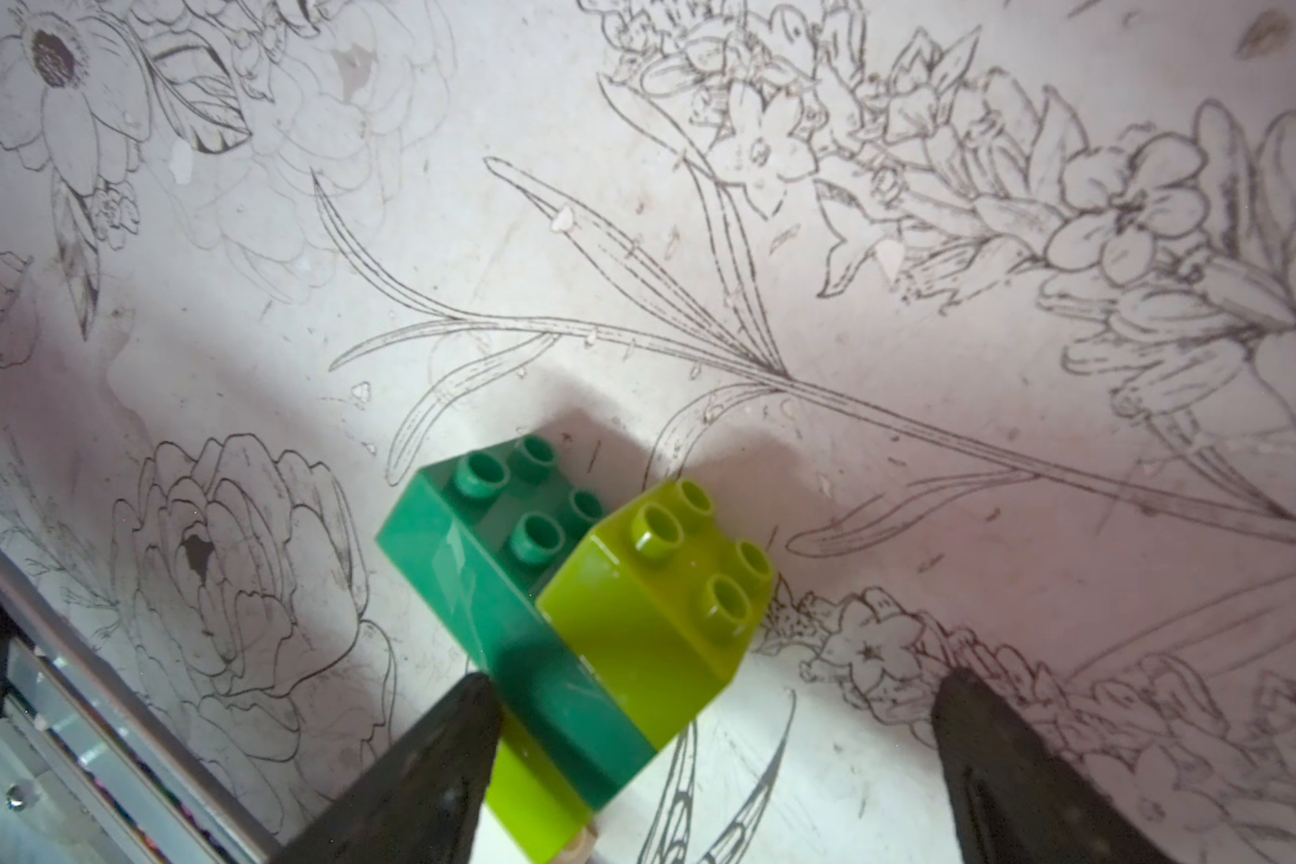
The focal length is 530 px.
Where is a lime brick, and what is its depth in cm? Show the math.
Position in the image: (654, 598)
Edges: (592, 528), (733, 674)
Apparent size = √((733 - 592)² + (674 - 528)²) = 203 px
Physical size ≈ 3.1 cm
Distance from the camera = focal length · physical size / apparent size = 530 · 3.1 / 203 = 8.1 cm
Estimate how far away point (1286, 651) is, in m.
0.09
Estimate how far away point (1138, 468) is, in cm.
8.9
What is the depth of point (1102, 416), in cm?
8.9
